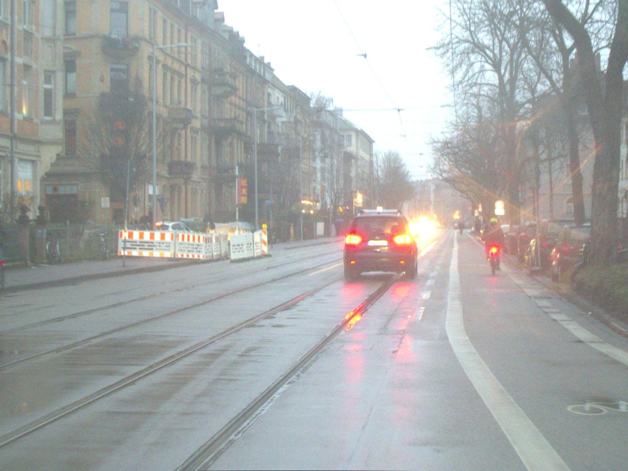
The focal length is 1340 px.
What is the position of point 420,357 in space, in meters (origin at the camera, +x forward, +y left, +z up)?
(14.87, -1.18, -1.34)

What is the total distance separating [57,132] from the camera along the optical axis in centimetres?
6068

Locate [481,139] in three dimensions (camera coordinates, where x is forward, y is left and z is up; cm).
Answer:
(1581, -197, 111)

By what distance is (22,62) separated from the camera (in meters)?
56.5

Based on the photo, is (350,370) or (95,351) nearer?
(350,370)

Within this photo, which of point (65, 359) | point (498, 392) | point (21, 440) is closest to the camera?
point (21, 440)

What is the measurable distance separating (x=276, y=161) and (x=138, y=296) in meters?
7.26

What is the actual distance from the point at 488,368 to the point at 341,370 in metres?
1.54

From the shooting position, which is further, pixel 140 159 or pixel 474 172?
pixel 140 159

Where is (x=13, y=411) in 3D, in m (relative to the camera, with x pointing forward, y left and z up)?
(10.75, 2.41, -1.40)

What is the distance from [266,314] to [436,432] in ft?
136

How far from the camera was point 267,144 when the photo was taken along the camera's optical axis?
5097cm

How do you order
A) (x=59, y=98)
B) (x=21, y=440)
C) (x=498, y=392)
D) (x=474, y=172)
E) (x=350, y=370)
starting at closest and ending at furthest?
(x=21, y=440) < (x=498, y=392) < (x=350, y=370) < (x=474, y=172) < (x=59, y=98)

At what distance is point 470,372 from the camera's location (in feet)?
44.3

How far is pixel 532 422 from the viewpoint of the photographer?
1000cm

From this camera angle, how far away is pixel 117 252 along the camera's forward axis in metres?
50.4

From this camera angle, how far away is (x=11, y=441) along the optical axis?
9.18 m

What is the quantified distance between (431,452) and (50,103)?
53.0 metres

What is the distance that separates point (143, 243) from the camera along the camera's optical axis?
50633mm

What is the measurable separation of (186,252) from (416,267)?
1803 cm

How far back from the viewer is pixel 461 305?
78.7 feet

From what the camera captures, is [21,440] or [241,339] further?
[241,339]

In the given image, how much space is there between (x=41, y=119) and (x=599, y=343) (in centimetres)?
4491
